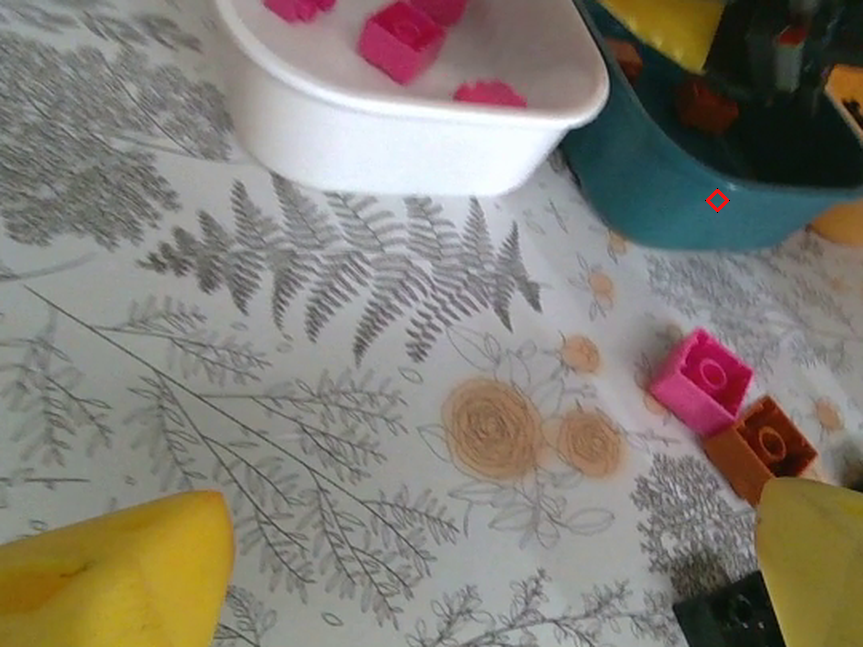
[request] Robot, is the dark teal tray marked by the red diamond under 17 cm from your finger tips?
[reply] No.
